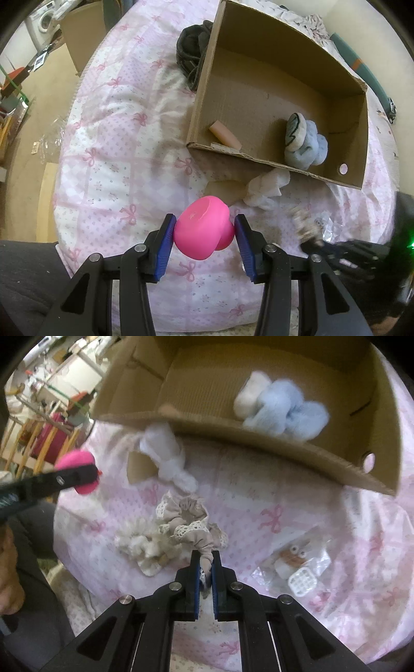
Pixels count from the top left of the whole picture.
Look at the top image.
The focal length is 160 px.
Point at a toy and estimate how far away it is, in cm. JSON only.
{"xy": [204, 229], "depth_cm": 8.9}
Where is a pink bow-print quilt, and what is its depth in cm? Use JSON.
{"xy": [108, 144], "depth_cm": 17.0}
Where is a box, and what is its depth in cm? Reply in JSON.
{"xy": [274, 77], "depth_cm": 21.8}
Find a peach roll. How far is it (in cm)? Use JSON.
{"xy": [225, 134], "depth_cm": 20.6}
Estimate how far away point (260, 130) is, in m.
0.224
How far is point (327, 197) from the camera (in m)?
0.222
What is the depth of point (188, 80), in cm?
23.0
